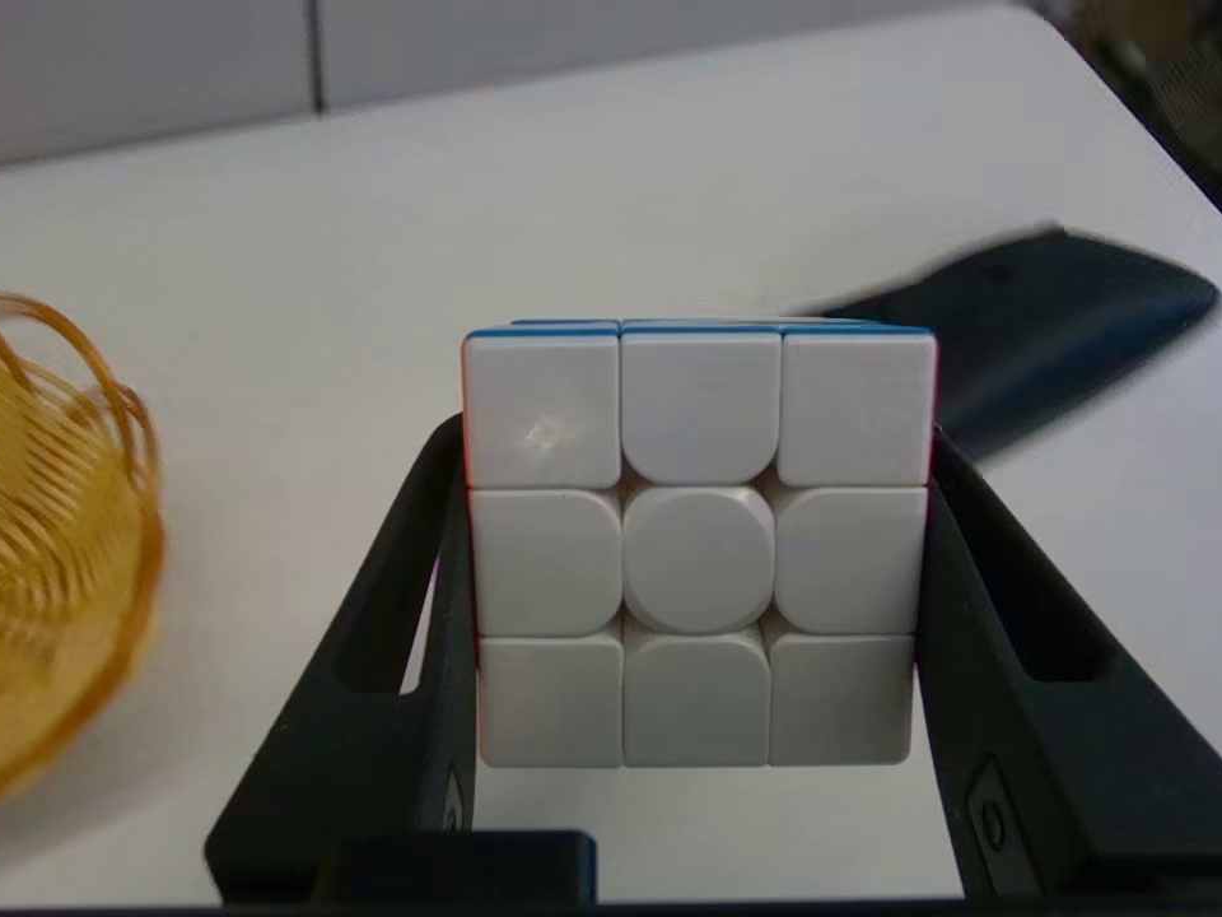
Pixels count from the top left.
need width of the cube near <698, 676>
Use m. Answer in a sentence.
To grasp the cube near <698, 676>, the gripper must open about 0.020 m.
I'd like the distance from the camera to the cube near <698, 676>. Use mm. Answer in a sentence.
The camera is separated from the cube near <698, 676> by 111 mm.
